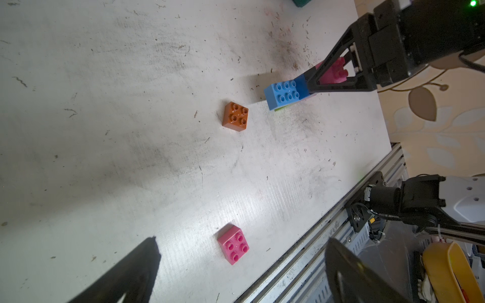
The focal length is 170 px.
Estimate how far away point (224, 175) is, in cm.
25.0
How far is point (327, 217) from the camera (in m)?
0.359
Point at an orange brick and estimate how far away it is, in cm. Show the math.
Pixel: (235, 120)
Edges: (224, 114), (247, 119)
Apparent size = sqrt((247 - 224)^2 + (119 - 114)^2) = 24 px
Real size ≈ 3.5 cm
Distance = focal length * real size / apparent size = 170 * 3.5 / 24 = 24.8 cm
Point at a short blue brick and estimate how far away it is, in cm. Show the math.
Pixel: (282, 94)
Edges: (266, 99), (297, 89)
Apparent size = sqrt((297 - 266)^2 + (99 - 89)^2) = 33 px
Real size ≈ 5.1 cm
Distance = focal length * real size / apparent size = 170 * 5.1 / 33 = 26.3 cm
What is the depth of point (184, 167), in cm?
22.2
